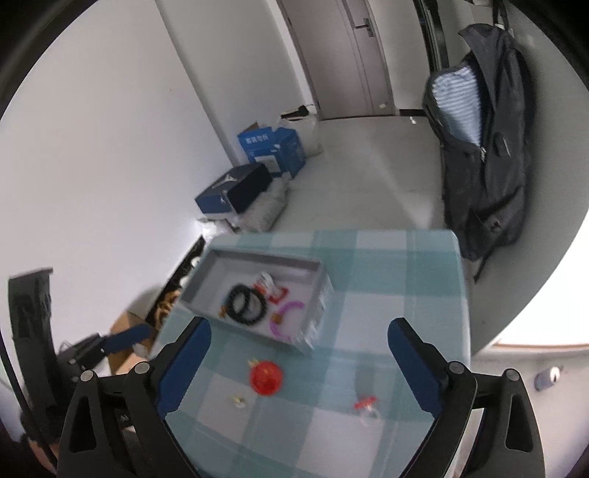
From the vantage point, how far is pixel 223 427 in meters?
0.20

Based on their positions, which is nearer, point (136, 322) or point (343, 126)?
point (136, 322)

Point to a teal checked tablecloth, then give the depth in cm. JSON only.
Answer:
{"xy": [386, 276], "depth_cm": 27.4}

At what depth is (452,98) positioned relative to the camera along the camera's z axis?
215 mm

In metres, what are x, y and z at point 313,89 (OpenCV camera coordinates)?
(0.143, -1.747, 1.938)

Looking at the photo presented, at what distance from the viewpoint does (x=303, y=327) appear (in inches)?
8.28

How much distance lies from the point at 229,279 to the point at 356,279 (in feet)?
0.64

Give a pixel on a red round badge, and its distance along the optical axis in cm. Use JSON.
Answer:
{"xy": [265, 377], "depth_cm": 22.9}

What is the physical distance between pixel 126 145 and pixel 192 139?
15.06 inches

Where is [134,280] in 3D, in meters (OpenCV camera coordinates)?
(-0.748, 0.117, 0.823)

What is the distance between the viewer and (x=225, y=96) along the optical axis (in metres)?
1.12

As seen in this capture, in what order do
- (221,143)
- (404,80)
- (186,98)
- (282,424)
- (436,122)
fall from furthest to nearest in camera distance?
(404,80), (221,143), (186,98), (436,122), (282,424)

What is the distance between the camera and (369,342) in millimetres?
227

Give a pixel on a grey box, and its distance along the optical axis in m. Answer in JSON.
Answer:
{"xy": [320, 294], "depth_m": 0.241}

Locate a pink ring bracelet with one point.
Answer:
(285, 317)

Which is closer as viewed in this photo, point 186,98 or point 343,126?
point 186,98

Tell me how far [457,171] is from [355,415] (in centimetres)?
40.6

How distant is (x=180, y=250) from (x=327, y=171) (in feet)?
3.21

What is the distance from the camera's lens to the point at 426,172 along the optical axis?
107.3cm

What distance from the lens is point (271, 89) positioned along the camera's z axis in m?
1.49

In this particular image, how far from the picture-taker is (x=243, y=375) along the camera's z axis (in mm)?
242
